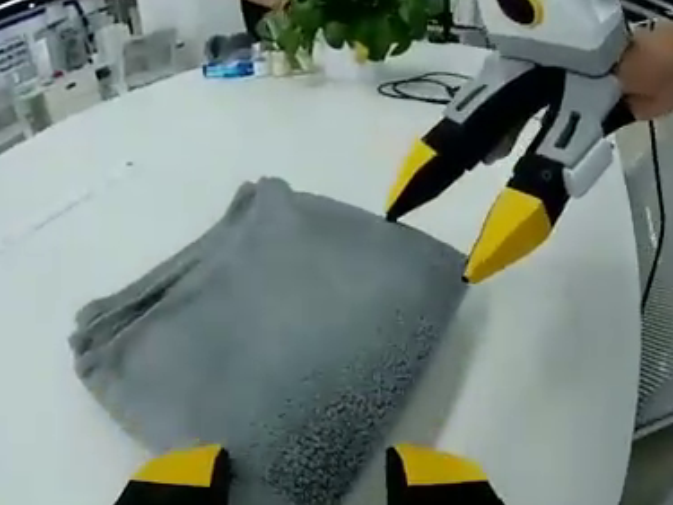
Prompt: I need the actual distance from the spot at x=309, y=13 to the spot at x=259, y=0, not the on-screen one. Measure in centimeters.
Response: 93.6 centimeters

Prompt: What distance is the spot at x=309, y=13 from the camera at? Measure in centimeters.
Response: 65.5 centimeters

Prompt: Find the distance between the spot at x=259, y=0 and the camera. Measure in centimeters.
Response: 133.3 centimeters

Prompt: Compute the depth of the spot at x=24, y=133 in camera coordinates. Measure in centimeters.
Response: 176.9 centimeters

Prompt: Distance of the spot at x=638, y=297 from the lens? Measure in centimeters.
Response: 24.4 centimeters

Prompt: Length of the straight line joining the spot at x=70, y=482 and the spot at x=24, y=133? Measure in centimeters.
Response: 265.7 centimeters

